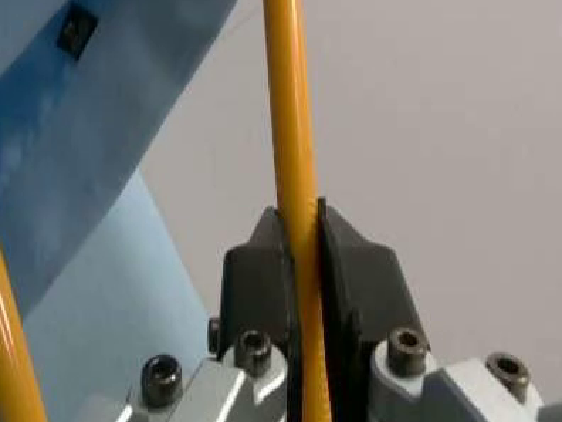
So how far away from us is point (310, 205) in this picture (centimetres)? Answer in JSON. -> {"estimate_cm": 12.9}
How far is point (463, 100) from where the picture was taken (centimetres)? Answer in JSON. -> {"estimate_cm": 59.6}
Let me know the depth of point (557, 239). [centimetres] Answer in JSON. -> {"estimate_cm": 59.4}
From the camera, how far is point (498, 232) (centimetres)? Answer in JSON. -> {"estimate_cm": 58.2}
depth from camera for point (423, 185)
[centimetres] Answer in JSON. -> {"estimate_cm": 57.2}
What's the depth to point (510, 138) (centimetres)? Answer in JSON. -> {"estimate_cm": 60.1}
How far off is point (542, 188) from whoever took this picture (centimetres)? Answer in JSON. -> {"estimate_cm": 60.0}
